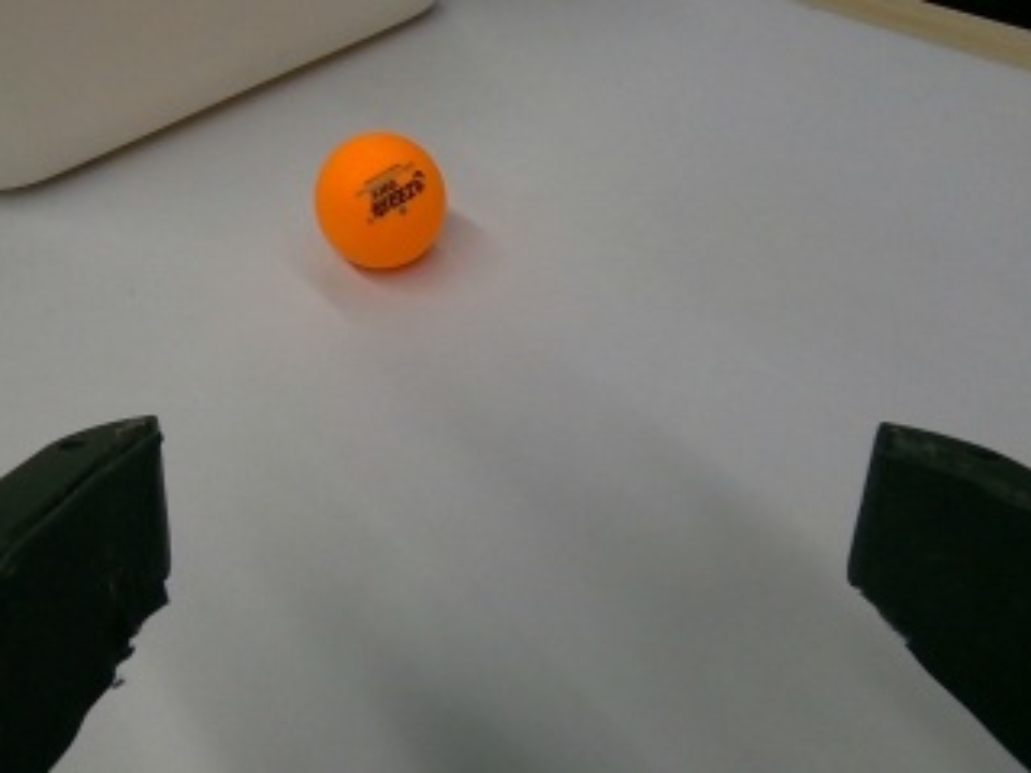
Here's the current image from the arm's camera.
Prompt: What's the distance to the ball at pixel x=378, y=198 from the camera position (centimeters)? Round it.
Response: Depth: 20 centimeters.

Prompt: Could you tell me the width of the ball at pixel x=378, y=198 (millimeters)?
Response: About 37 millimeters.

